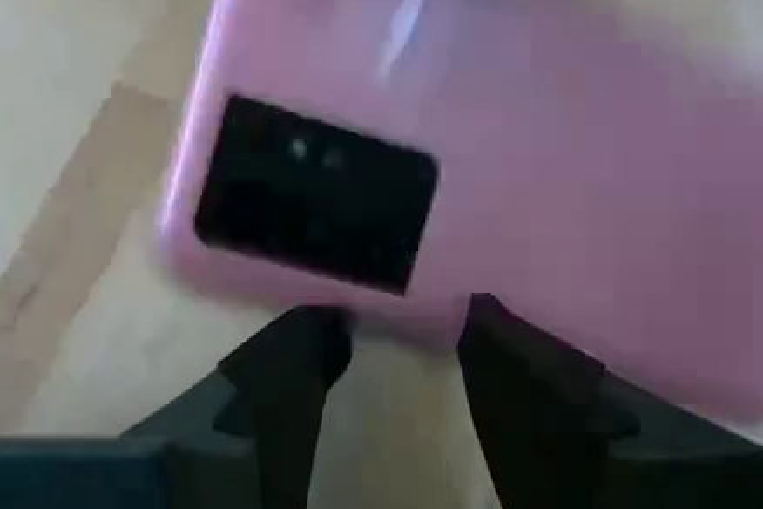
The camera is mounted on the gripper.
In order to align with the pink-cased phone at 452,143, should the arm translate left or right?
Right, as far as I can tell.

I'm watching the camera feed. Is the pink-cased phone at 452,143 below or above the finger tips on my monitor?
In the photo, the pink-cased phone at 452,143 is above the finger tips.

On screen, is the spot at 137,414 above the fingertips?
No.

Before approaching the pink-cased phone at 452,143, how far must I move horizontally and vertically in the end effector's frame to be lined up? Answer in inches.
Go 0.4 inches right and 1.3 inches up.

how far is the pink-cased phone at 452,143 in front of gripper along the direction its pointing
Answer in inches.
I'd say 0.3 inches.

